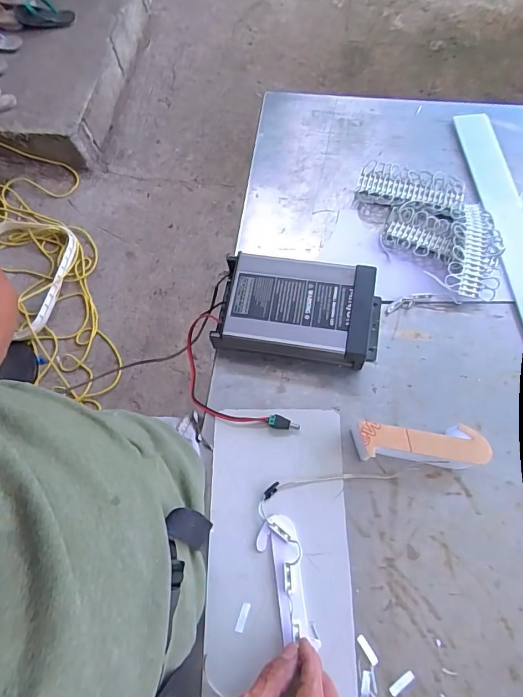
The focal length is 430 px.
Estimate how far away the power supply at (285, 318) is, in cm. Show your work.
Edges: (223, 297), (379, 320)
True size ≈ 18.6 cm
Size in the image = √((379 - 223)² + (320 - 297)²) = 158 px
Depth = focal length · true size / size in the image = 430 · 18.6 / 158 = 50.6 cm
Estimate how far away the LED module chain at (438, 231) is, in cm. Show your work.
Edges: (357, 181), (500, 271)
True size ≈ 21.9 cm
Size in the image = √((500 - 357)² + (271 - 181)²) = 169 px
Depth = focal length · true size / size in the image = 430 · 21.9 / 169 = 55.7 cm
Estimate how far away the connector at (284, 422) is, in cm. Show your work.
Edges: (266, 420), (299, 427)
True size ≈ 3.8 cm
Size in the image = √((299 - 266)² + (427 - 420)²) = 34 px
Depth = focal length · true size / size in the image = 430 · 3.8 / 34 = 48.1 cm
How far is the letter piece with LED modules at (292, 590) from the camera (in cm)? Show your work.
Edges: (278, 514), (317, 651)
True size ≈ 13.6 cm
Size in the image = √((317 - 278)² + (651 - 514)²) = 142 px
Depth = focal length · true size / size in the image = 430 · 13.6 / 142 = 41.2 cm
